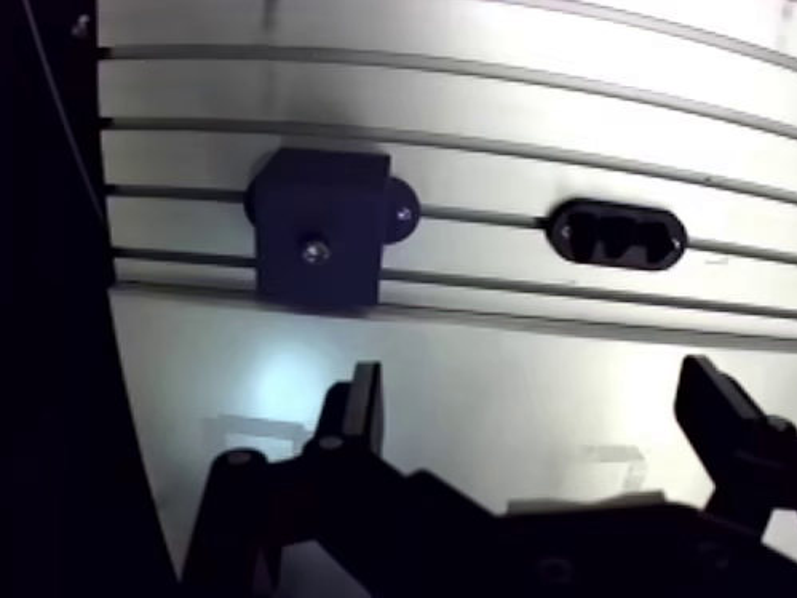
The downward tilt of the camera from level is 63 degrees.
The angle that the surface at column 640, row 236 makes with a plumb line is 55 degrees.
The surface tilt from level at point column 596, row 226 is 15 degrees.
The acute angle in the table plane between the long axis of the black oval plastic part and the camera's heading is 85 degrees.
